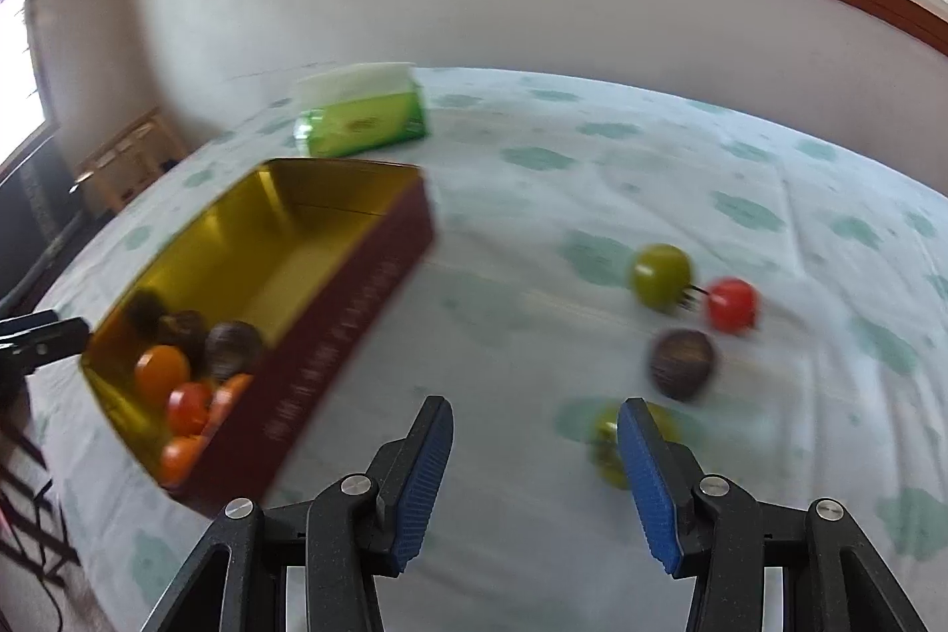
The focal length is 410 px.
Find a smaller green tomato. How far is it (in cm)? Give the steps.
Location: (662, 271)
Endpoints: (643, 303), (676, 247)
Size in the image = √((676 - 643)² + (303 - 247)²) = 65 px
Actual size ≈ 3.6 cm
Depth = focal length · actual size / size in the image = 410 · 3.6 / 65 = 22.7 cm
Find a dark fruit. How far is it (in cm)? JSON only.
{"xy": [684, 355], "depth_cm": 18.0}
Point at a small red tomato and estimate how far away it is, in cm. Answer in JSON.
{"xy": [732, 301], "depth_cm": 20.1}
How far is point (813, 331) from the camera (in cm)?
21.1
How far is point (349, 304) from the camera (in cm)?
19.3
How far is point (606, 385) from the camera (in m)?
0.194
